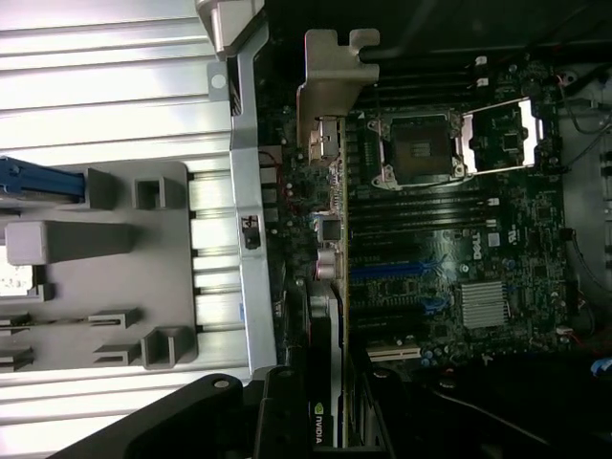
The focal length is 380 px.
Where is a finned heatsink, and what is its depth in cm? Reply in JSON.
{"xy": [483, 304], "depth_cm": 37.2}
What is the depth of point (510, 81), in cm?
37.4
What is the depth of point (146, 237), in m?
0.385
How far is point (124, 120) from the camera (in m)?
0.386
